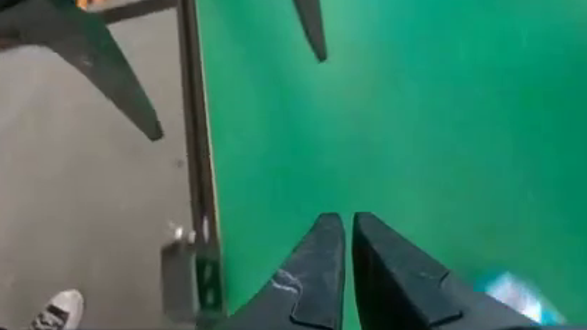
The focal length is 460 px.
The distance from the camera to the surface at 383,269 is 77 mm.
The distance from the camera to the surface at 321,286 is 70 mm.
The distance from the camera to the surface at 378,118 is 393 mm.
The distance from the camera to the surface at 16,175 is 1484 mm.
